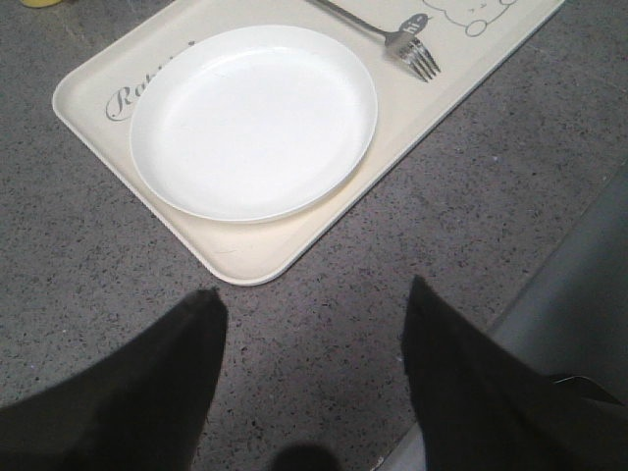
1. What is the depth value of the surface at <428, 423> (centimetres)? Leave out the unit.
10.5
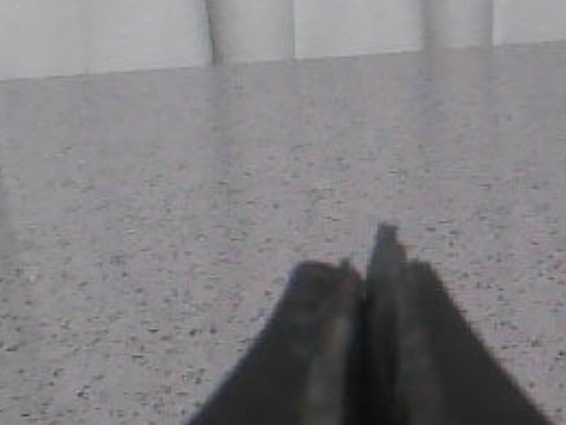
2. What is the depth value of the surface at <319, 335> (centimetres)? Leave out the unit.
10.2
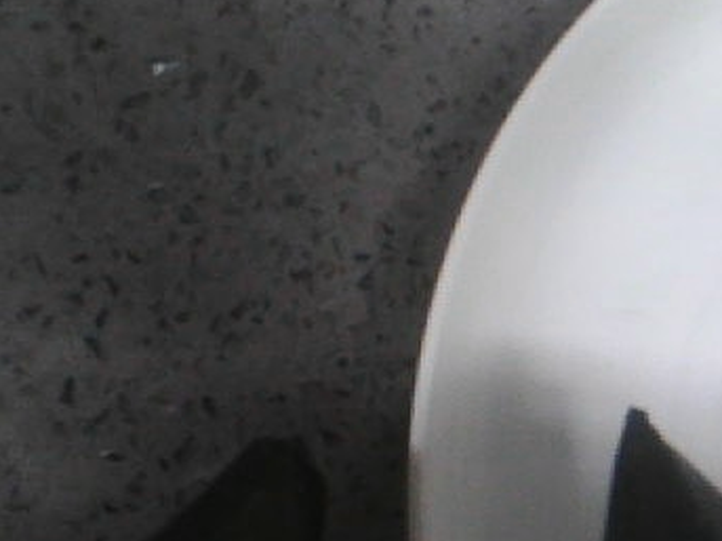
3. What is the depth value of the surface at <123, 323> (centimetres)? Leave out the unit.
14.1
